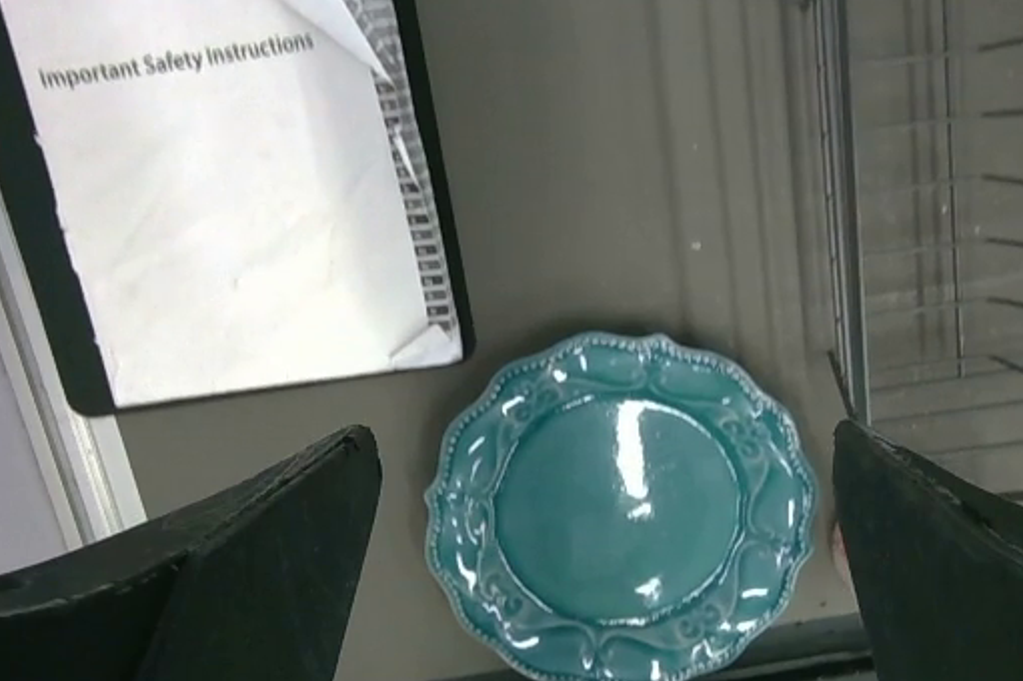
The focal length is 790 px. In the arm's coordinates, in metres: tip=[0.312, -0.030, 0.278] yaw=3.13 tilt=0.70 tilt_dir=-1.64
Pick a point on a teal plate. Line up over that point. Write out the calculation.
Teal plate: pixel (619, 499)
Where the gripper would land: (582, 293)
Gap right in the image ≈ 0.019 m
Gap up in the image ≈ -0.113 m
Image right, in the arm's axes = (cos(yaw), sin(yaw)) = (cos(3.13), sin(3.13)) = (-1.000, 0.012)
Image up, in the arm's axes = (-sin(yaw), cos(yaw)) = (-0.012, -1.000)
Move = gap right × image right + gap up × image up = 0.019 × (-1.000, 0.012) + (-0.113) × (-0.012, -1.000) = (-0.018, 0.113) m
Target = tip + move = (0.312, -0.030) + (-0.018, 0.113) = (0.294, 0.083) m
Distance to move = √((-0.018)² + 0.113²) = 0.114 m
Lined up to begin with (within 0.02 m)? 0.114 ≥ 0.02, so no
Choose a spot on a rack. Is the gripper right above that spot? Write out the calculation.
Rack: pixel (1015, 19)
Where the gripper would land: (582, 293)
Gap right in the image ≈ 0.215 m
Gap up in the image ≈ 0.135 m
Image right, in the arm's axes = (cos(yaw), sin(yaw)) = (cos(3.13), sin(3.13)) = (-1.000, 0.012)
Image up, in the arm's axes = (-sin(yaw), cos(yaw)) = (-0.012, -1.000)
Move = gap right × image right + gap up × image up = 0.215 × (-1.000, 0.012) + 0.135 × (-0.012, -1.000) = (-0.217, -0.132) m
Target = tip + move = (0.312, -0.030) + (-0.217, -0.132) = (0.095, -0.162) m
Distance to move = √((-0.217)² + (-0.132)²) = 0.254 m
Lined up (within 0.02 m)? 0.254 ≥ 0.02, so no
